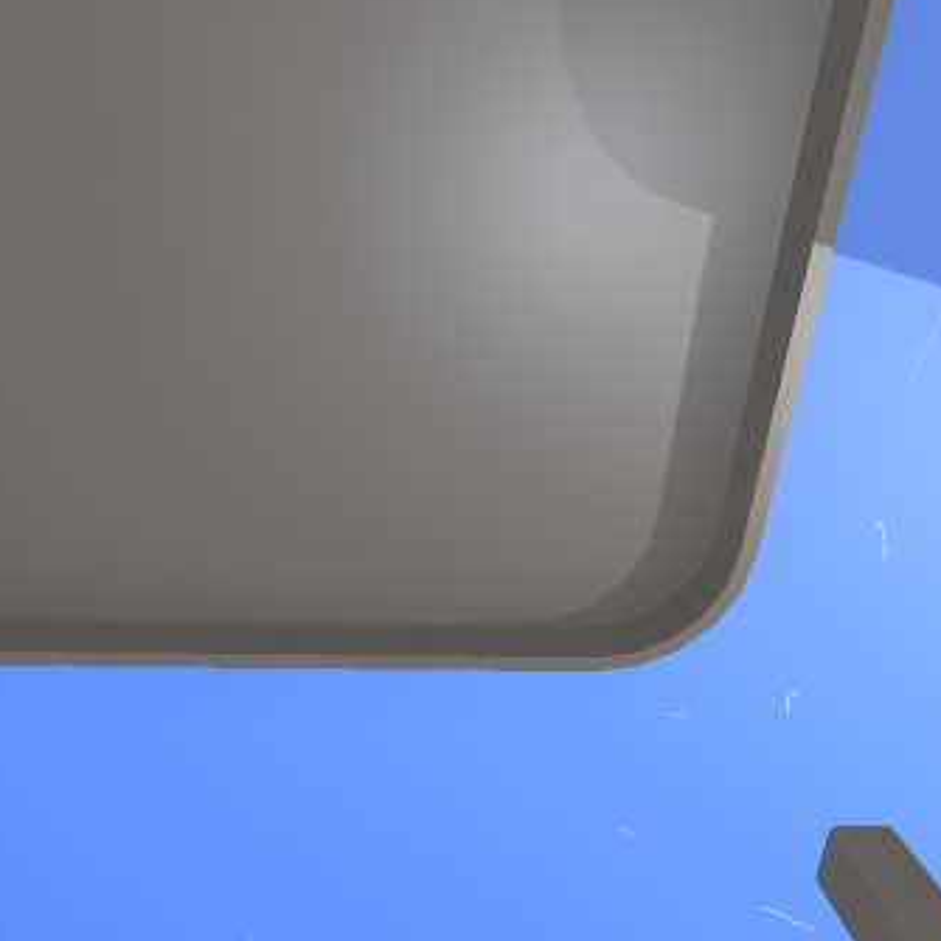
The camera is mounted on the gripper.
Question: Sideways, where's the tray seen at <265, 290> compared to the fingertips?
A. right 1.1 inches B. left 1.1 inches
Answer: B

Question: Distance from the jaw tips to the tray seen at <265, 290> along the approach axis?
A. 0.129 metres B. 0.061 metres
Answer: A

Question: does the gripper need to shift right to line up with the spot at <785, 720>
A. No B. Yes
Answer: B

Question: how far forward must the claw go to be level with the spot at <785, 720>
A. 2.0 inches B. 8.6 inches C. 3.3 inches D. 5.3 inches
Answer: D

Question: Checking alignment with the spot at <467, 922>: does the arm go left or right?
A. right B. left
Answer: A

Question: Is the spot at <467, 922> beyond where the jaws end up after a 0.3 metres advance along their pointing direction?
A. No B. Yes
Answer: A

